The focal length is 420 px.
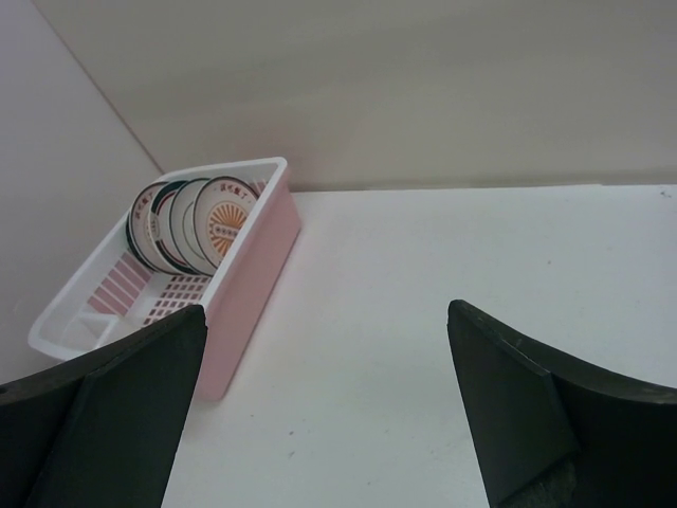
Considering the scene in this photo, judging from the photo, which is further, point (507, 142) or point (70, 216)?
point (70, 216)

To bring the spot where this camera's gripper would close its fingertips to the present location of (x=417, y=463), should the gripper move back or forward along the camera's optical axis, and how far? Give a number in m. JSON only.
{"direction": "forward", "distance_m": 0.327}

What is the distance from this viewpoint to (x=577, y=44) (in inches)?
21.24

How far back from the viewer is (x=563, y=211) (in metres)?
0.654

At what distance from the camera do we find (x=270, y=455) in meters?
0.539

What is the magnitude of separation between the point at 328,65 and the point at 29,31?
1.881 feet

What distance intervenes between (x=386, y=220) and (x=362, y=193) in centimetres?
10.6

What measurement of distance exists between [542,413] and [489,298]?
54.0 cm

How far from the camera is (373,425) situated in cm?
52.3

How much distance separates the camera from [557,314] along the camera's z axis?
0.540 metres

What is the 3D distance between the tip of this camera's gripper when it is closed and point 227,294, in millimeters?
475

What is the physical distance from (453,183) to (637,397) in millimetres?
752

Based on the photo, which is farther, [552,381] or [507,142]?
[507,142]

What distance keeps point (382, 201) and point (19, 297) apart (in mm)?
706

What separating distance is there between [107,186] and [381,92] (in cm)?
64.1

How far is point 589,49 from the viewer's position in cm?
53.8

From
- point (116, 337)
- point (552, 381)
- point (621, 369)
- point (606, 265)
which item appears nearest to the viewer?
point (552, 381)

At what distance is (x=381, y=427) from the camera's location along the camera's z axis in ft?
1.702

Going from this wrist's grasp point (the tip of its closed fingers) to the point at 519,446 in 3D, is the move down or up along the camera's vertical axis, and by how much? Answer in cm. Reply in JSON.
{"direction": "down", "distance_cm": 2.2}

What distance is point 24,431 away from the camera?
65mm

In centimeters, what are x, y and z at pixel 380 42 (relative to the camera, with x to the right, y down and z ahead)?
(6.0, -32.0, 62.0)

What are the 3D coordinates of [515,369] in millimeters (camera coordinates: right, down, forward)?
(38, 25, 90)

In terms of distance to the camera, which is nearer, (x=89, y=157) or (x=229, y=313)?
(x=229, y=313)

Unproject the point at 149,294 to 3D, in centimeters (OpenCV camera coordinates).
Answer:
(-36.6, 7.2, 80.0)

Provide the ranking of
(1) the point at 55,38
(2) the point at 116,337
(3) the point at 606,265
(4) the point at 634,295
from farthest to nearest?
(1) the point at 55,38 > (2) the point at 116,337 > (3) the point at 606,265 > (4) the point at 634,295

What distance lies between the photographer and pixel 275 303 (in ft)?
2.352

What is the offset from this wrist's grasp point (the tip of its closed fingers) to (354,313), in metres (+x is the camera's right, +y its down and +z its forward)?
(0.028, 0.068, 0.501)
